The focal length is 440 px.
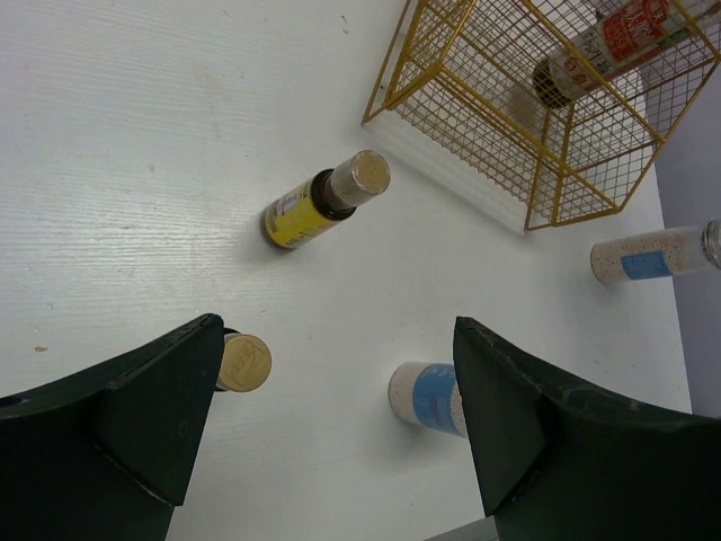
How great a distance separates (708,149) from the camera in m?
0.720

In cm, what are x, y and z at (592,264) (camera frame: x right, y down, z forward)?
(33.4, -1.4, 61.1)

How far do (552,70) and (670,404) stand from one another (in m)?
0.526

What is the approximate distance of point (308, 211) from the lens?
0.308 meters

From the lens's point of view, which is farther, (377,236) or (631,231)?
(631,231)

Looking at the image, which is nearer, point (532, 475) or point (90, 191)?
point (532, 475)

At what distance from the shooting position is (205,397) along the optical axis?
132 millimetres

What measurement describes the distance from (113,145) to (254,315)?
0.560 ft

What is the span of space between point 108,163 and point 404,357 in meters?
0.310

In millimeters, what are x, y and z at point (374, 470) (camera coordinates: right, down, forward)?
(21, 182, 409)

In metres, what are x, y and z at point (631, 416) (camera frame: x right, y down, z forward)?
(0.042, 0.021, 0.066)

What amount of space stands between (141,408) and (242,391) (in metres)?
0.124

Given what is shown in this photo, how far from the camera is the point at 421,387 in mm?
386

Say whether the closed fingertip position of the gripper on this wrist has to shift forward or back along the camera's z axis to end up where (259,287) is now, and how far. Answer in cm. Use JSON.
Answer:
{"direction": "forward", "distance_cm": 22.9}

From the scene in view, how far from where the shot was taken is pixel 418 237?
1.538 feet

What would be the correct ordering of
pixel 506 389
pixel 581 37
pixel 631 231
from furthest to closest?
pixel 631 231 → pixel 581 37 → pixel 506 389

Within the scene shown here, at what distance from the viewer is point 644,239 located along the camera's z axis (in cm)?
55.6

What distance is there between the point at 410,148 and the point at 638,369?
0.472 meters

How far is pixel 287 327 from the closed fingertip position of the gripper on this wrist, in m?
0.244

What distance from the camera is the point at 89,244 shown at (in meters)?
0.321

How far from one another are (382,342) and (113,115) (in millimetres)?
300

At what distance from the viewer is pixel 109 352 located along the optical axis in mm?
318

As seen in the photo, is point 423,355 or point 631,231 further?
point 631,231

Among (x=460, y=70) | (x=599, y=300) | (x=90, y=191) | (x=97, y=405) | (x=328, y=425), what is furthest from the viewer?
(x=599, y=300)

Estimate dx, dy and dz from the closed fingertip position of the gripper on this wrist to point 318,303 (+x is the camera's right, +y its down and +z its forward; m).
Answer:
(-0.025, 0.010, 0.254)

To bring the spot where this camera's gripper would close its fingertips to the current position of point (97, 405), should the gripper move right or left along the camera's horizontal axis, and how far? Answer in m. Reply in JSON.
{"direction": "left", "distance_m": 0.039}

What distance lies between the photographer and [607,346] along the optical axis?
0.605 m
